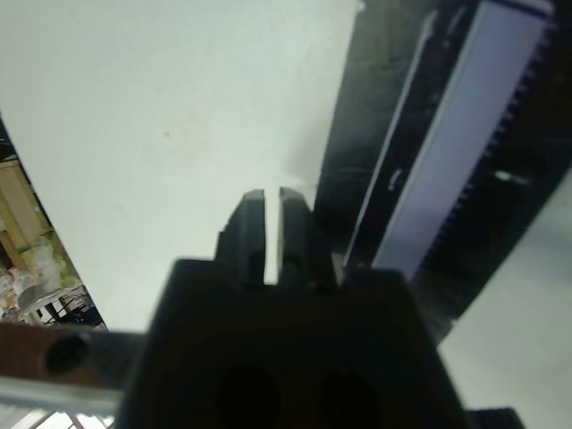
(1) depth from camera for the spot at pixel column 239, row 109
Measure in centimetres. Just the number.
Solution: 12.3
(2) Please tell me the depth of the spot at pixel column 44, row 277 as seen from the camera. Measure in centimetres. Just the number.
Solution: 179.6
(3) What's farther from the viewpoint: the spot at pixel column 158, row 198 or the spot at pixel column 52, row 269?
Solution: spot at pixel column 52, row 269
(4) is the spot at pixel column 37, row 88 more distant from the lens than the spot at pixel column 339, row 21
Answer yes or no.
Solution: yes
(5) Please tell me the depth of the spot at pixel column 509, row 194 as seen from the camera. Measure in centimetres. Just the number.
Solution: 7.7
